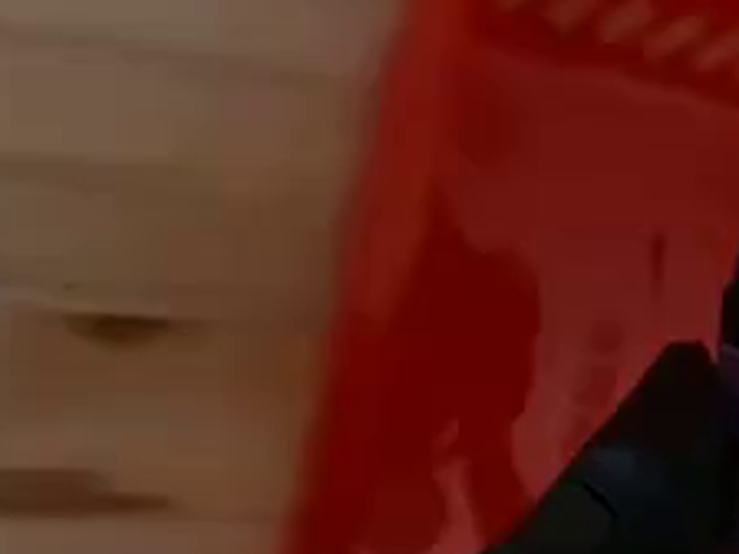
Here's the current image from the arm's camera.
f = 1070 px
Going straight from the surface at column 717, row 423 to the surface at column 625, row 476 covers 1.5 centimeters.
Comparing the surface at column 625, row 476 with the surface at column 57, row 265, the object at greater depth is the surface at column 57, row 265.
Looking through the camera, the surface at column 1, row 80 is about 12.8 centimeters away.
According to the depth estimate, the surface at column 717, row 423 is 8.3 centimeters from the camera.
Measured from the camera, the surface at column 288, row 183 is 13.5 centimeters away.
